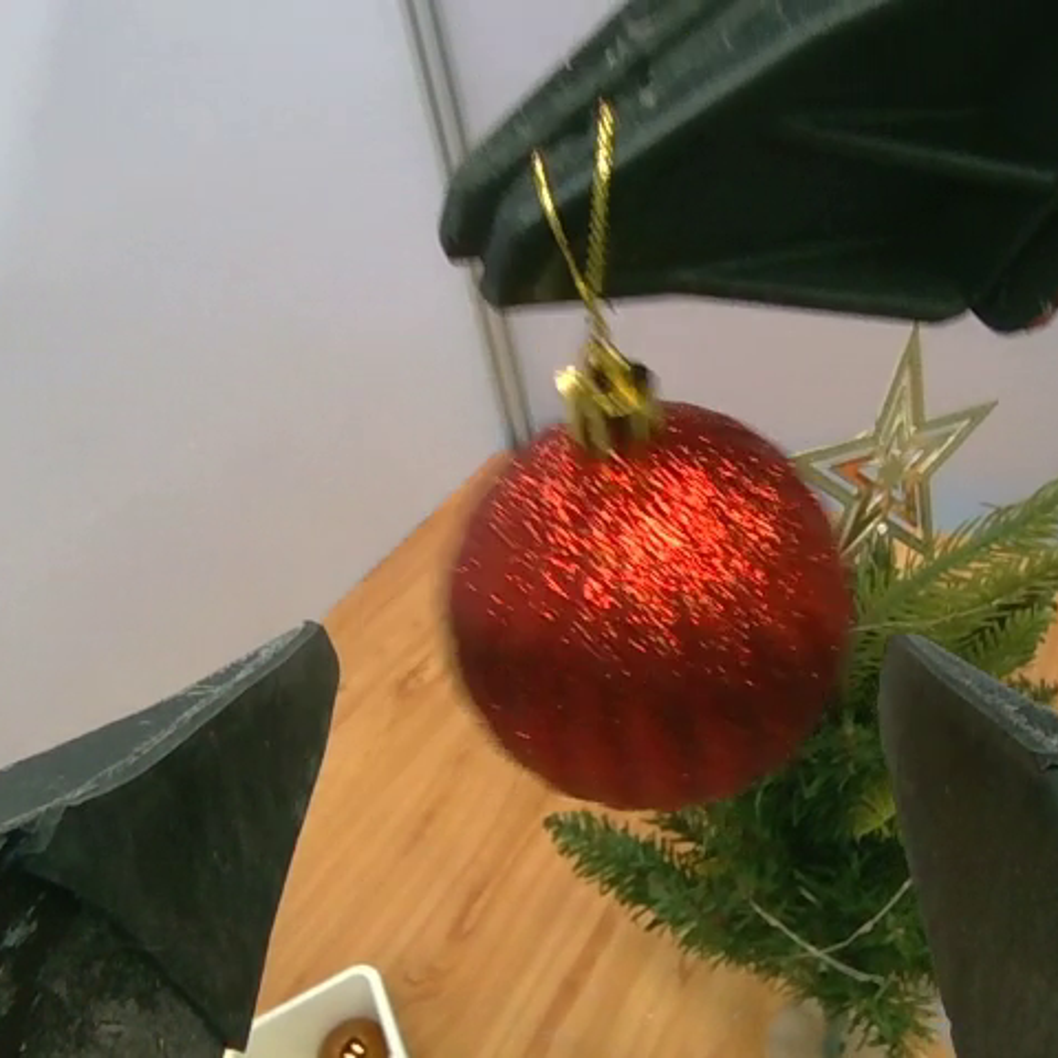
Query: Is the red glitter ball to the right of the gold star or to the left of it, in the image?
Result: left
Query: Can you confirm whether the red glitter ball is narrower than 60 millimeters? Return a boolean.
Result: true
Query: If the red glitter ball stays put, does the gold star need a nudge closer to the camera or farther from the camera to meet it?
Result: closer
